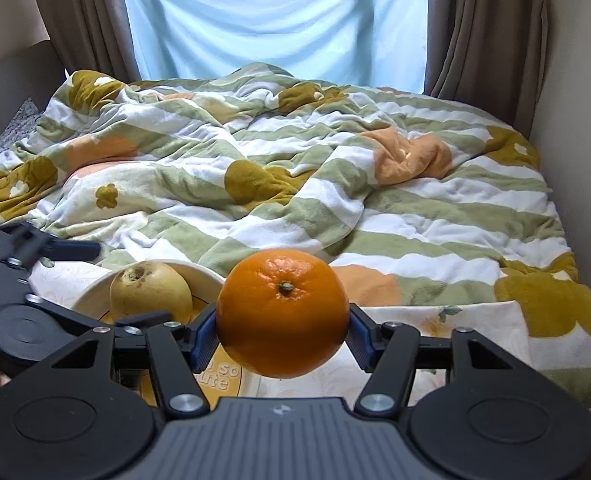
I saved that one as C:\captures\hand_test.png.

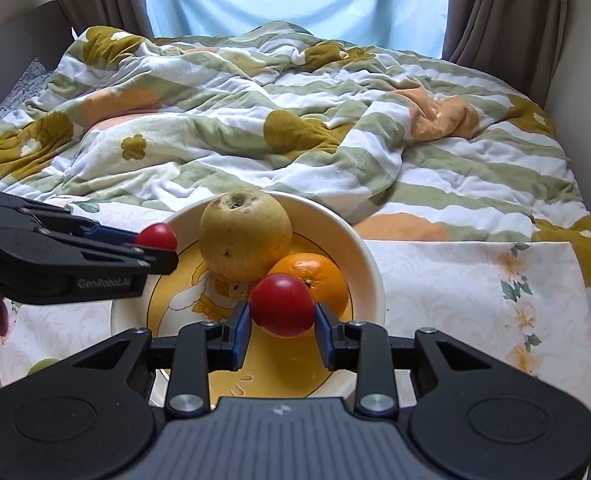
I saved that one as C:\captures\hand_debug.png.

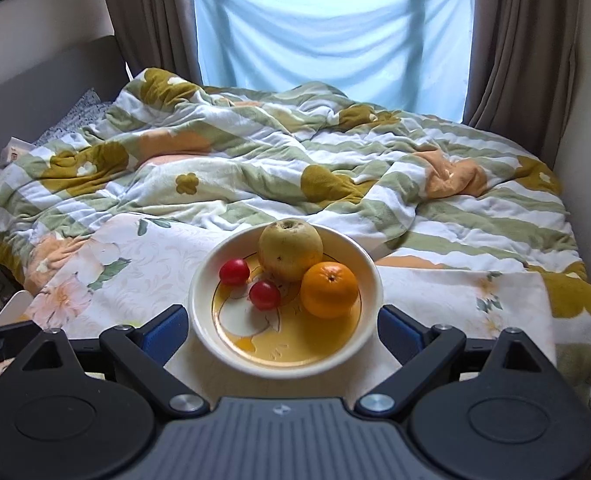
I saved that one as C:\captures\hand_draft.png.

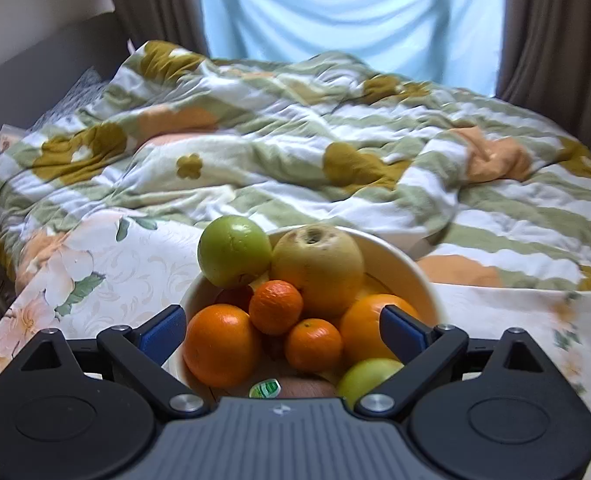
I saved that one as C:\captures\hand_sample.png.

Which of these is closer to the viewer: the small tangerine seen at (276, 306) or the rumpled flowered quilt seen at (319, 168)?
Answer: the small tangerine
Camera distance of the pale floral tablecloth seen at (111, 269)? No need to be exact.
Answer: about 12in
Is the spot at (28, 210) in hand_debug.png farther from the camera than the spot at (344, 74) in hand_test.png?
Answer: nope
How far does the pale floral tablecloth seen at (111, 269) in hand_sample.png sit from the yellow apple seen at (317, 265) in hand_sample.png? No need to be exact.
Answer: about 9in
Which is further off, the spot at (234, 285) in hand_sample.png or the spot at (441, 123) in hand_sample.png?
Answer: the spot at (441, 123) in hand_sample.png
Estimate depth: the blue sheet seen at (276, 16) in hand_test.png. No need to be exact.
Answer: about 42in
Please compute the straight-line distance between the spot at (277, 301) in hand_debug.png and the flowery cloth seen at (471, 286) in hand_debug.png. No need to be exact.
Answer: about 8in
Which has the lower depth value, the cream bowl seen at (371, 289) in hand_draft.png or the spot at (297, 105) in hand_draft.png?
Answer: the cream bowl seen at (371, 289) in hand_draft.png
